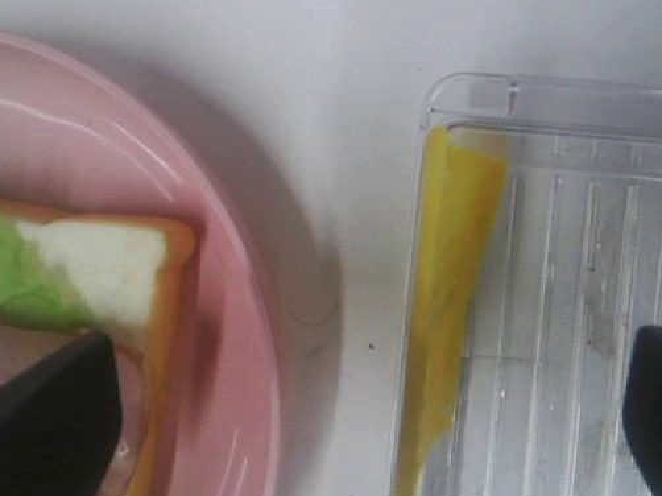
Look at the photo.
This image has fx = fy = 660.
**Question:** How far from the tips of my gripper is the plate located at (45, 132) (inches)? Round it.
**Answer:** 6

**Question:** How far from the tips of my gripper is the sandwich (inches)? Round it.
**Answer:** 5

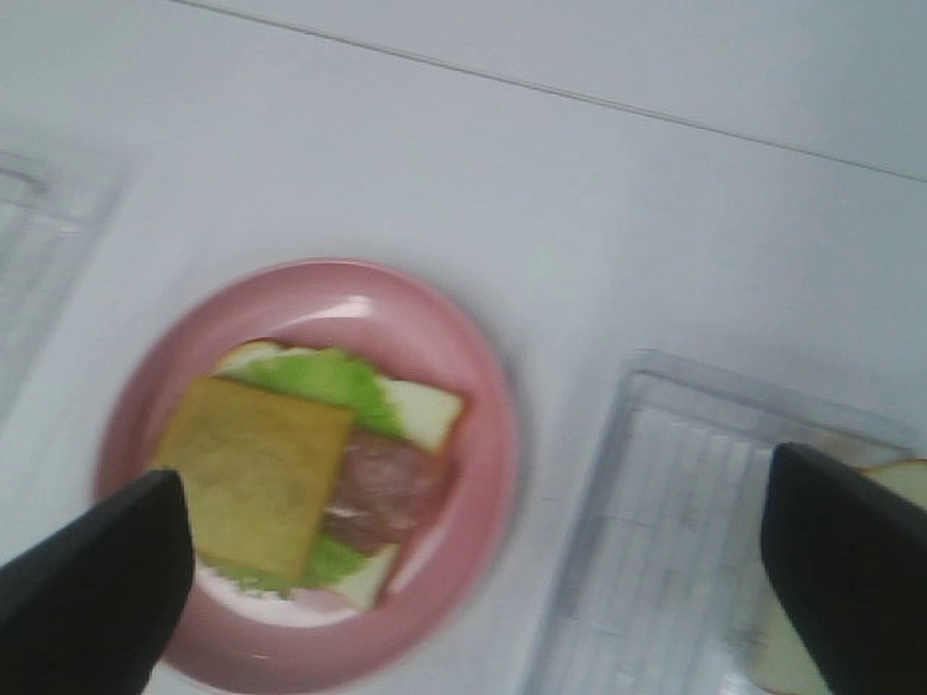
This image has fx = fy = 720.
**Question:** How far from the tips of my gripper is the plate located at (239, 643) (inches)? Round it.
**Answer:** 11

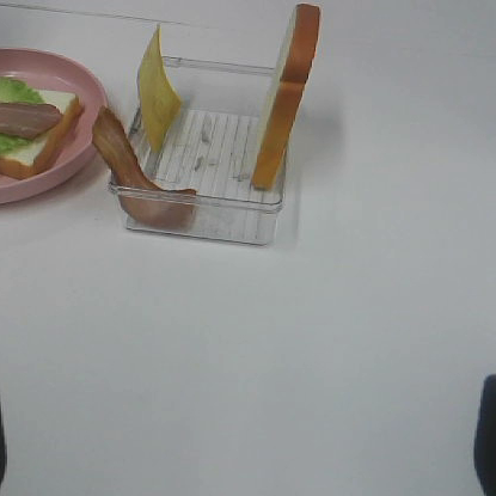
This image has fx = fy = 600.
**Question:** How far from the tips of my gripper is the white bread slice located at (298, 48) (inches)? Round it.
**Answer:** 14

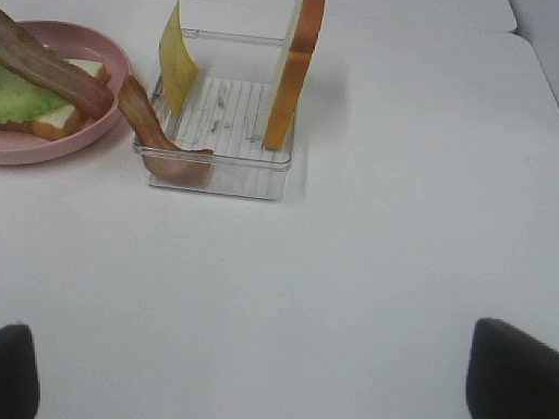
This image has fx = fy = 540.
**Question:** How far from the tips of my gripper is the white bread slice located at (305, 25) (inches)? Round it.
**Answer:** 14

